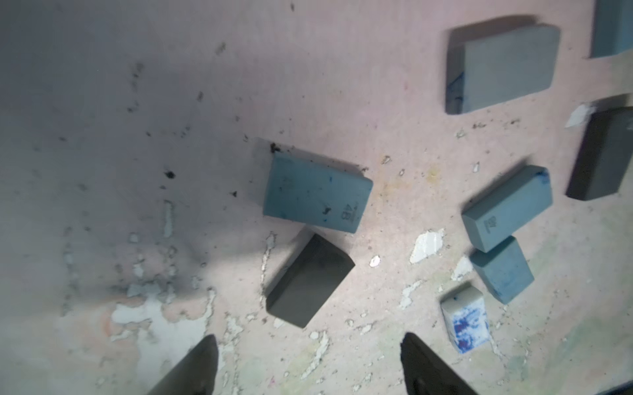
[request] Distance from the end of the fingers to the black eraser, please. Round it.
[reply] 2 centimeters
